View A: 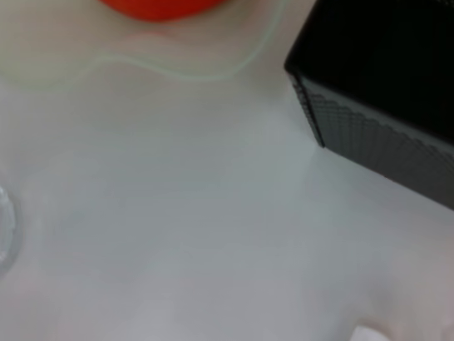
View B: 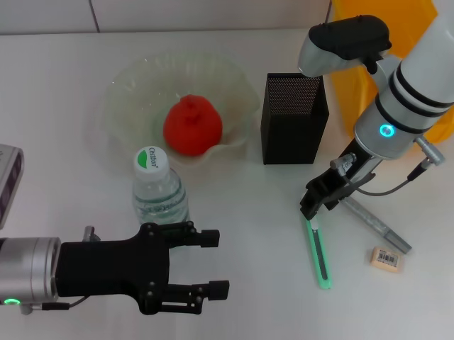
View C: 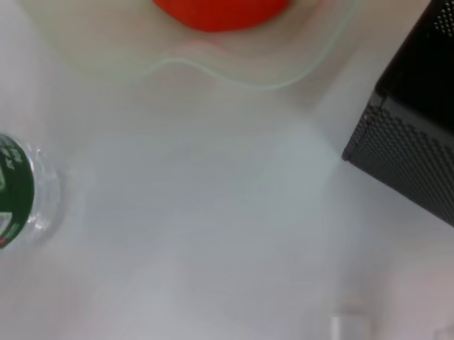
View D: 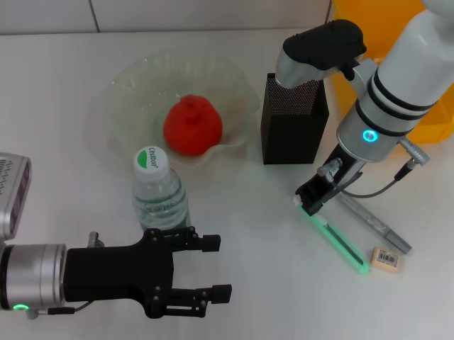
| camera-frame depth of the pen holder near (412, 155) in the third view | 13 cm. |
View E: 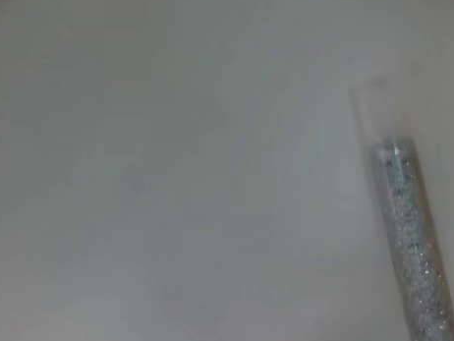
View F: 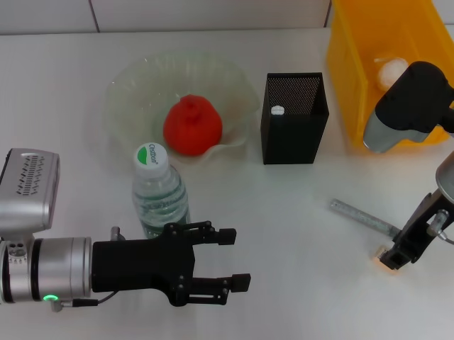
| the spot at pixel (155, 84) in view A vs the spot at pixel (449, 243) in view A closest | The spot at pixel (449, 243) in view A. |
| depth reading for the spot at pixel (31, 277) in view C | 22 cm. |
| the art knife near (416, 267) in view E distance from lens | 20 cm. |
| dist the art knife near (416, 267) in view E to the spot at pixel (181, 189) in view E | 8 cm. |
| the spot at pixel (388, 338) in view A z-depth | 19 cm. |
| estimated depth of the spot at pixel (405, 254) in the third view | 19 cm. |
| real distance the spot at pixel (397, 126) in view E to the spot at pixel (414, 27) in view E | 3 cm. |
